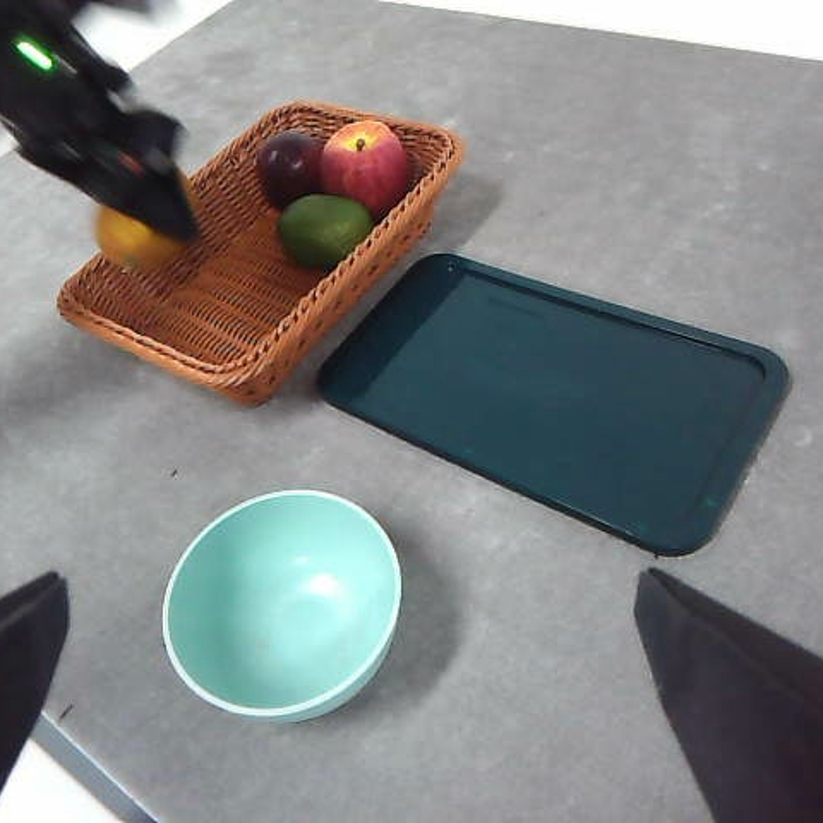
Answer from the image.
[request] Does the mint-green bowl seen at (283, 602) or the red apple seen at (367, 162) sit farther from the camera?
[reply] The red apple is the farther one.
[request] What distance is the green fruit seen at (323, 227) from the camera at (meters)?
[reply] It's about 0.559 meters away.
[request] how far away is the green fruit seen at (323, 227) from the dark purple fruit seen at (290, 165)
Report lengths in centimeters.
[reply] Around 8.1 centimeters.
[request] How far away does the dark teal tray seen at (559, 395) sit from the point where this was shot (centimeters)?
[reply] The dark teal tray seen at (559, 395) sits about 49.2 centimeters away.
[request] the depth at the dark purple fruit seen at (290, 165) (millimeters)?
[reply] Its depth is about 606 millimeters.
